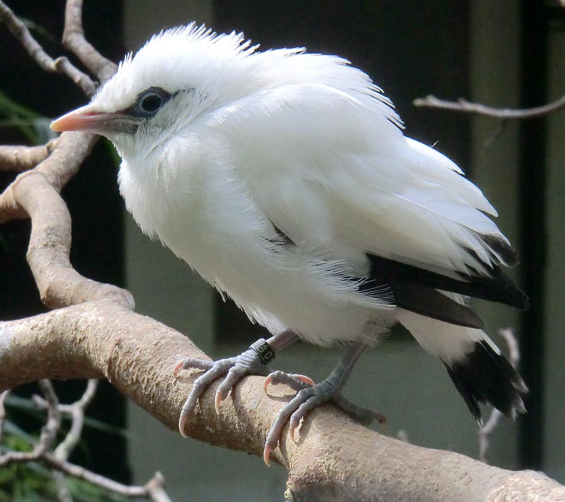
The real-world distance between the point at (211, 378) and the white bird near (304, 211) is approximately three inches.
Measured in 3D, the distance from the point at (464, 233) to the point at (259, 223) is three inches.
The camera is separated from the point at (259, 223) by sixteen inches.
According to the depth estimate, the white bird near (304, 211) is seventeen inches from the camera.
